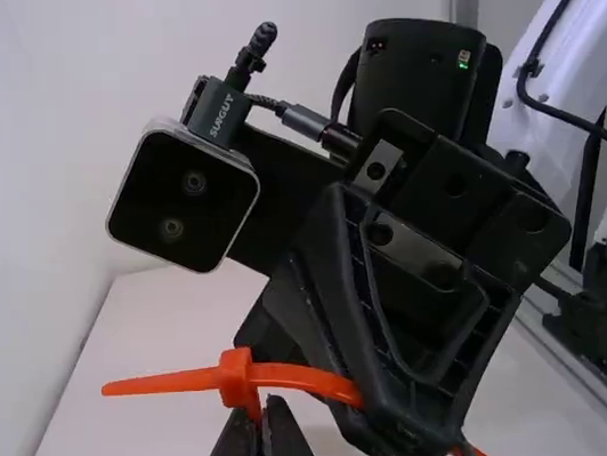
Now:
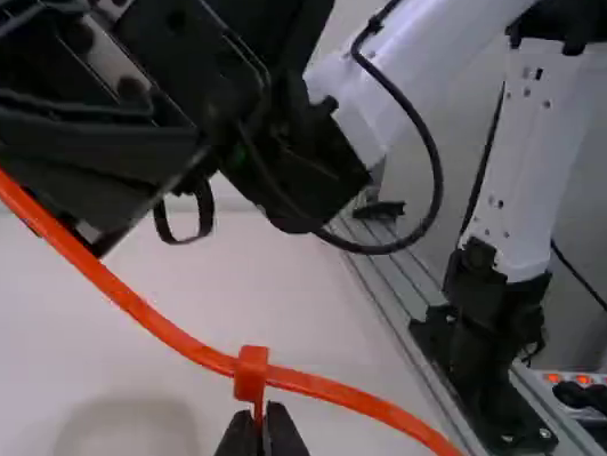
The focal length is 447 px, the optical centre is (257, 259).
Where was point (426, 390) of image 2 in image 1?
[583, 398]
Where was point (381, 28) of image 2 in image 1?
moved
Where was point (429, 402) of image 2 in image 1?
[591, 411]
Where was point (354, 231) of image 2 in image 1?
hidden
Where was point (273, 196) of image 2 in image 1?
moved
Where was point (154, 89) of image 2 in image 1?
moved
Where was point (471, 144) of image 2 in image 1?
hidden
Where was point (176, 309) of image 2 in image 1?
hidden
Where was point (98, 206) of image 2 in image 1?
moved
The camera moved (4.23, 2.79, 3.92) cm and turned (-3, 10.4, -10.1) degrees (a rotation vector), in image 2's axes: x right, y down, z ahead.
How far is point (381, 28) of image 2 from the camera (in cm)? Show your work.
In image 1: it moved, so can't triangulate
Estimated depth ≈ 25.7 cm
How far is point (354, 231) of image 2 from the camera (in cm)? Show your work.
In image 1: hidden, so can't triangulate
Estimated depth ≈ 81.5 cm
